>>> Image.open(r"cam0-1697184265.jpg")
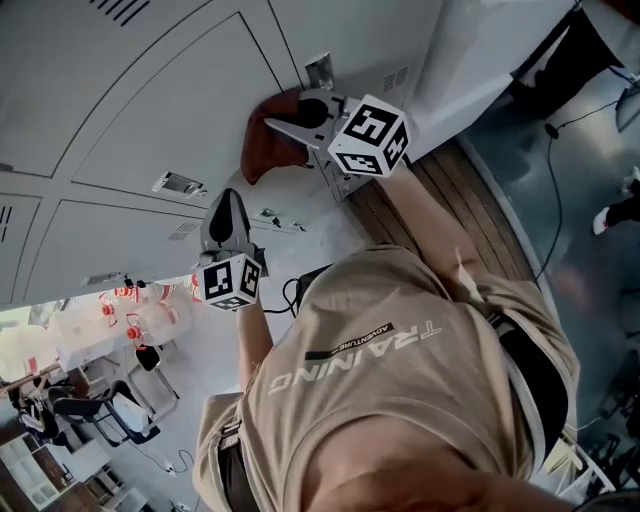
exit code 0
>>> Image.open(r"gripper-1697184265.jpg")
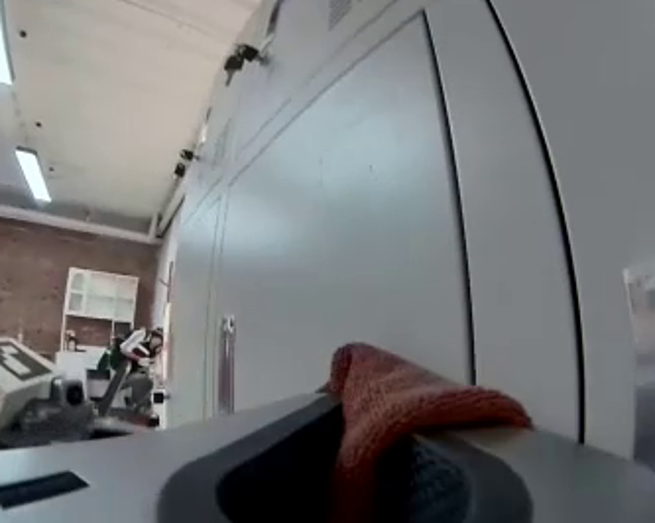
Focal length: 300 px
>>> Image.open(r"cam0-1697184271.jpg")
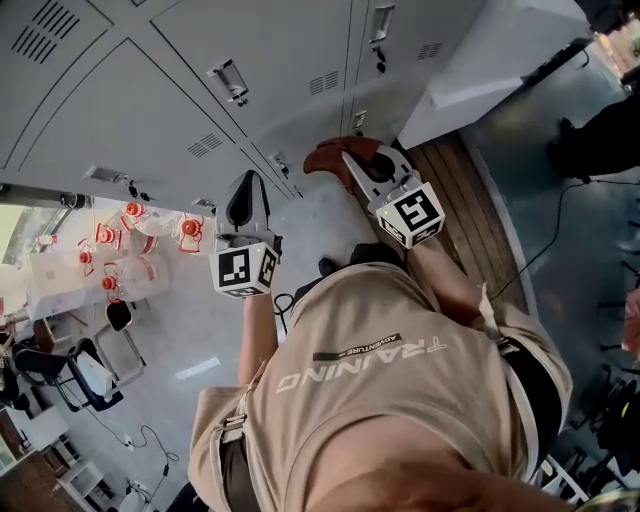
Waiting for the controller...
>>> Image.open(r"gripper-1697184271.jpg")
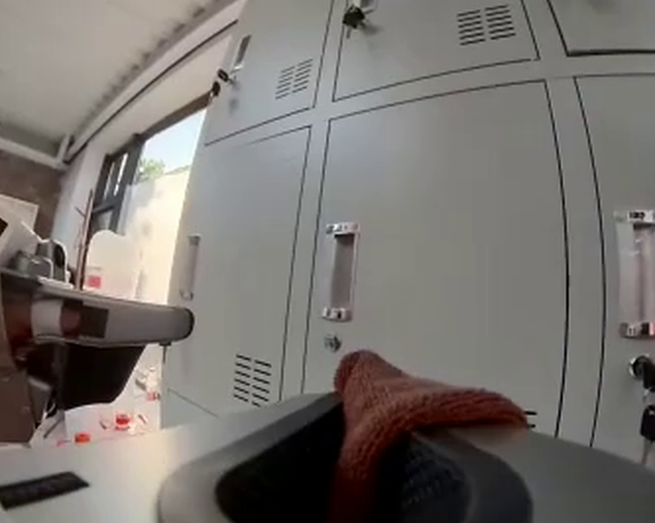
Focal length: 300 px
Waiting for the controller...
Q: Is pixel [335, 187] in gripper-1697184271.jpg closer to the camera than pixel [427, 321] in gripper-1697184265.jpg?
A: Nope
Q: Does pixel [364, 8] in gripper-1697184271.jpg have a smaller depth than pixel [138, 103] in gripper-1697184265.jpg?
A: Yep
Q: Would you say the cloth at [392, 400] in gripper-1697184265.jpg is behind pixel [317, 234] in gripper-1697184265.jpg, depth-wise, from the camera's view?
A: Nope
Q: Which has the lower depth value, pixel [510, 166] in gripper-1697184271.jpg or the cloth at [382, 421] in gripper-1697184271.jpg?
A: cloth at [382, 421] in gripper-1697184271.jpg
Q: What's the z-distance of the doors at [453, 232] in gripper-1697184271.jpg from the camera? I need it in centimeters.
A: 27
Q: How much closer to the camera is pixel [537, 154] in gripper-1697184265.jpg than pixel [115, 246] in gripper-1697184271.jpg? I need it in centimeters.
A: 128
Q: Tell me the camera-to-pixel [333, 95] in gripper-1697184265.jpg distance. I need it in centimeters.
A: 17
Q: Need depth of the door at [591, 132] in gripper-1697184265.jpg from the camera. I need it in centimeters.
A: 6
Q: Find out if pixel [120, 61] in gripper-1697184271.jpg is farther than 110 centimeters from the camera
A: Yep
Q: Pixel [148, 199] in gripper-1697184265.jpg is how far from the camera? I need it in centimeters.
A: 383
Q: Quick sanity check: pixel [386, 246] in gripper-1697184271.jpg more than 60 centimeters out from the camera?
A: Nope
